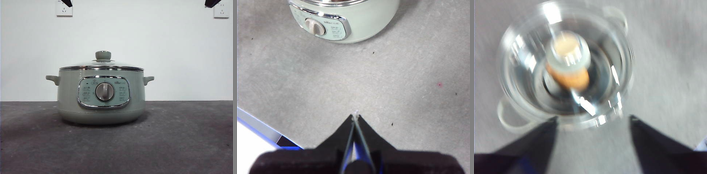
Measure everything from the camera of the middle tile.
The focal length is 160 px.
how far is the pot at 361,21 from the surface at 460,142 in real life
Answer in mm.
302 millimetres
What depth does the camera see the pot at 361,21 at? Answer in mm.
299 millimetres
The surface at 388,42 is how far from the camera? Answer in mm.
383 millimetres
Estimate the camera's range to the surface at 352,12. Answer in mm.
273 millimetres
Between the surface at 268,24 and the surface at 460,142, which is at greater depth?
The surface at 268,24
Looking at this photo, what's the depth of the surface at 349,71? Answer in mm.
373 millimetres
